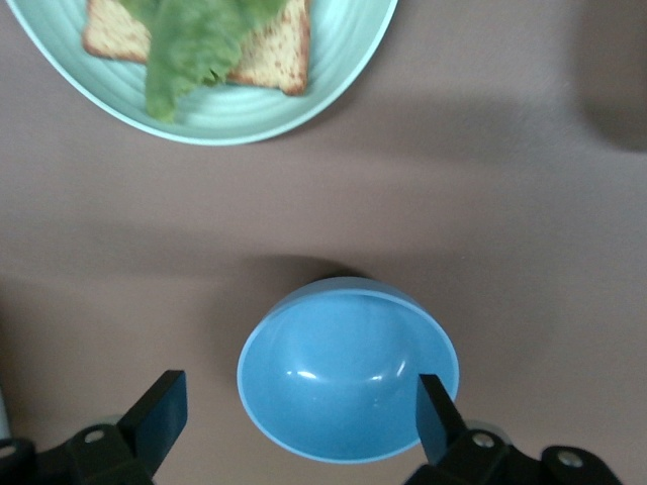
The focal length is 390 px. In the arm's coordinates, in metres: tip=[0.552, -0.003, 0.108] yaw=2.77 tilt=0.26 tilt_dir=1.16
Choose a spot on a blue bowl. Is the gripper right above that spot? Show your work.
Blue bowl: pixel (331, 364)
Going straight down, the gripper lands at: (313, 277)
Error right in the picture ≈ 0.012 m
Error up in the picture ≈ -0.066 m
Picture right, in the arm's axes = (cos(yaw), sin(yaw)) = (cos(2.77), sin(2.77)) = (-0.932, 0.363)
Picture up, in the arm's axes = (-sin(yaw), cos(yaw)) = (-0.363, -0.932)
Move = error right × picture right + error up × picture up = 0.012 × (-0.932, 0.363) + (-0.066) × (-0.363, -0.932) = (0.013, 0.066) m
New position = tip + move = (0.552, -0.003) + (0.013, 0.066) = (0.565, 0.063) m
Length of the move = √(0.013² + 0.066²) = 0.067 m
Lined up (within 0.02 m)? 0.067 ≥ 0.02, so no
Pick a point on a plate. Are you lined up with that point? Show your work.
Plate: pixel (223, 115)
Going straight down, the gripper lands at: (313, 277)
Error right in the picture ≈ -0.047 m
Error up in the picture ≈ 0.109 m
Picture right, in the arm's axes = (cos(yaw), sin(yaw)) = (cos(2.77), sin(2.77)) = (-0.932, 0.363)
Picture up, in the arm's axes = (-sin(yaw), cos(yaw)) = (-0.363, -0.932)
Move = error right × picture right + error up × picture up = -0.047 × (-0.932, 0.363) + 0.109 × (-0.363, -0.932) = (0.004, -0.119) m
New position = tip + move = (0.552, -0.003) + (0.004, -0.119) = (0.556, -0.122) m
Length of the move = √(0.004² + (-0.119)²) = 0.119 m
Lined up (within 0.02 m)? 0.119 ≥ 0.02, so no
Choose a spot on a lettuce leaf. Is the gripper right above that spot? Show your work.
Lettuce leaf: pixel (198, 35)
Going straight down, the gripper lands at: (313, 277)
Error right in the picture ≈ -0.047 m
Error up in the picture ≈ 0.146 m
Picture right, in the arm's axes = (cos(yaw), sin(yaw)) = (cos(2.77), sin(2.77)) = (-0.932, 0.363)
Picture up, in the arm's axes = (-sin(yaw), cos(yaw)) = (-0.363, -0.932)
Move = error right × picture right + error up × picture up = -0.047 × (-0.932, 0.363) + 0.146 × (-0.363, -0.932) = (-0.009, -0.153) m
New position = tip + move = (0.552, -0.003) + (-0.009, -0.153) = (0.543, -0.156) m
Length of the move = √((-0.009)² + (-0.153)²) = 0.153 m
Lined up (within 0.02 m)? 0.153 ≥ 0.02, so no
